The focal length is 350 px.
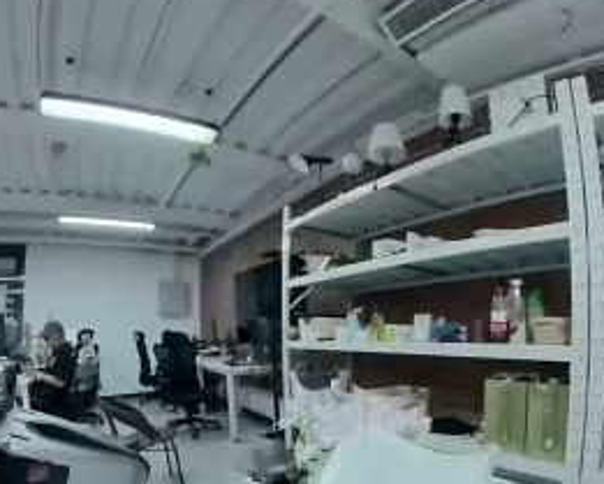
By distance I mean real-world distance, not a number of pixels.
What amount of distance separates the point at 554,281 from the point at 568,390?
784 millimetres

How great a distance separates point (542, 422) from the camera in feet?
2.923

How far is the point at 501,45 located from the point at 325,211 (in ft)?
4.460

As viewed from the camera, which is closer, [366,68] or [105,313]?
[366,68]

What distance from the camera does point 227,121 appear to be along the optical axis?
3.255 meters

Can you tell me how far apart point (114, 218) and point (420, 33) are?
4.144 m

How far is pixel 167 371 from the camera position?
4.028 m

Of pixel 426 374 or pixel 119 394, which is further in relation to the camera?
pixel 119 394

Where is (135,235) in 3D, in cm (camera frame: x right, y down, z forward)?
(-271.3, -20.4, 590.7)

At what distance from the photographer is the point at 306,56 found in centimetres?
244.6

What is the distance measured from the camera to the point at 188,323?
617.3cm

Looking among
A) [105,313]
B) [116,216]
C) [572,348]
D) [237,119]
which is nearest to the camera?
[572,348]

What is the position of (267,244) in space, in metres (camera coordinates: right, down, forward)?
(-0.418, 0.024, 4.418)

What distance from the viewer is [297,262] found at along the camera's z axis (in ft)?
8.618

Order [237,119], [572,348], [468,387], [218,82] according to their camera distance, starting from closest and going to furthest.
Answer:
[572,348] < [468,387] < [218,82] < [237,119]

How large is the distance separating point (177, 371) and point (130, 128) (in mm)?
2643

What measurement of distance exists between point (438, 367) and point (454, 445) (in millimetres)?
895

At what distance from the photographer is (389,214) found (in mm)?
2280

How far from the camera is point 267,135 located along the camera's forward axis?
11.384 feet

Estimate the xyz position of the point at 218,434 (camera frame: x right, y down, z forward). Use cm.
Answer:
(-100.4, 200.7, 349.6)

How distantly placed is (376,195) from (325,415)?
1.663 meters

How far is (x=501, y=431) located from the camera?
1.011m

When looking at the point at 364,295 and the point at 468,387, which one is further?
the point at 364,295
